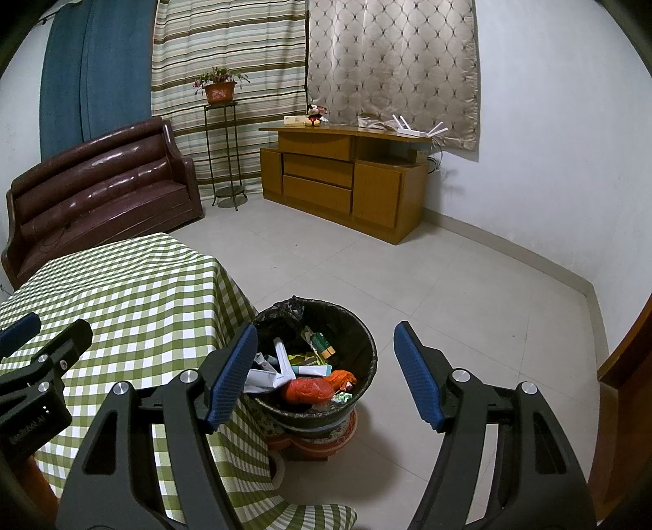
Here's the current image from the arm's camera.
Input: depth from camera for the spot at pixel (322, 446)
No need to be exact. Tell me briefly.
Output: The depth of the spot at pixel (322, 446) is 42 centimetres.
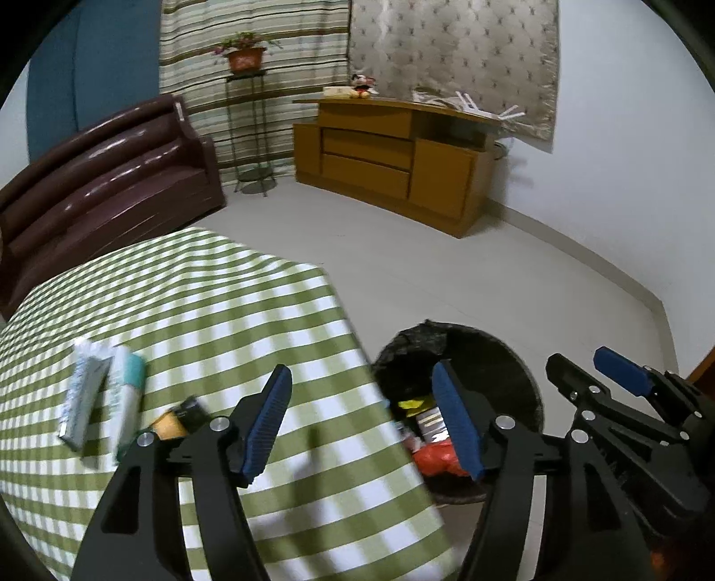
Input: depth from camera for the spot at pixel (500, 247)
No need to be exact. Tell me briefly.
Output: The depth of the spot at pixel (500, 247) is 136 centimetres.
